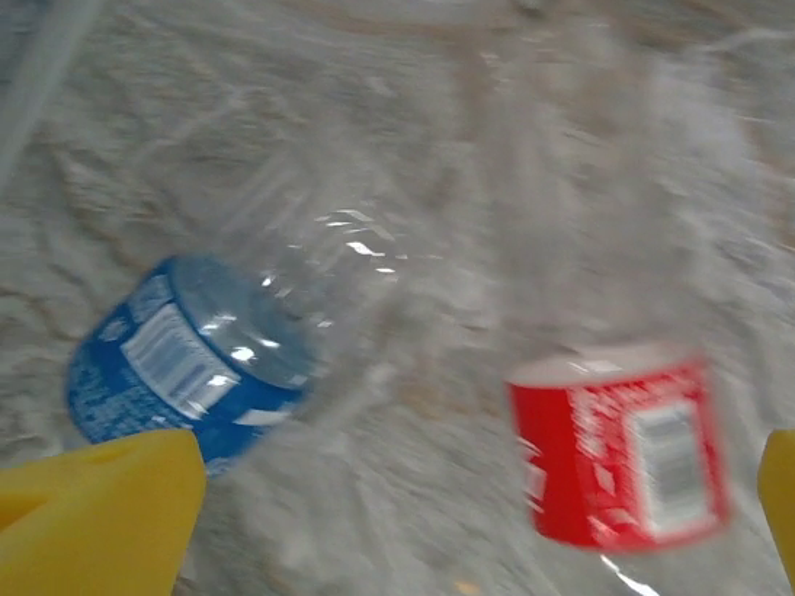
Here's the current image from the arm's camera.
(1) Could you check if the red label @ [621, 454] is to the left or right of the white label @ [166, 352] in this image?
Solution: Right.
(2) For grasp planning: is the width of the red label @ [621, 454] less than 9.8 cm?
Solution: Yes.
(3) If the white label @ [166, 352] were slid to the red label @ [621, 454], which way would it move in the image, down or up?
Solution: Down.
